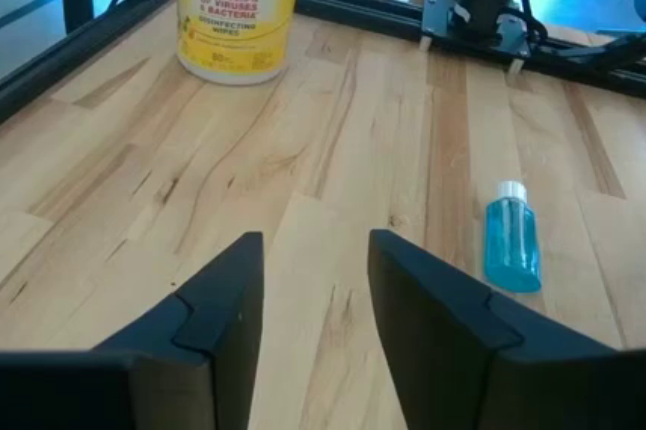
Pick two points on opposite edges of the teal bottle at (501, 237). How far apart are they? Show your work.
True size ≈ 3.4 cm
Endpoints: (483, 237), (536, 237)
Size in the image = 536 - 483 = 53 px
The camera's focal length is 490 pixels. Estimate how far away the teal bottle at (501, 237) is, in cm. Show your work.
Depth = focal length × true size / size in the image = 490 × 3.4 / 53 = 31.4 cm
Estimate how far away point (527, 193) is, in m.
0.392
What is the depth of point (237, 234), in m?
0.318
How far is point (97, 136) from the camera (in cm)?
37.5
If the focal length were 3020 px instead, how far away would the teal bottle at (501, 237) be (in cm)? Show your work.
Depth = focal length × true size / size in the image = 3020 × 3.4 / 53 = 193.7 cm
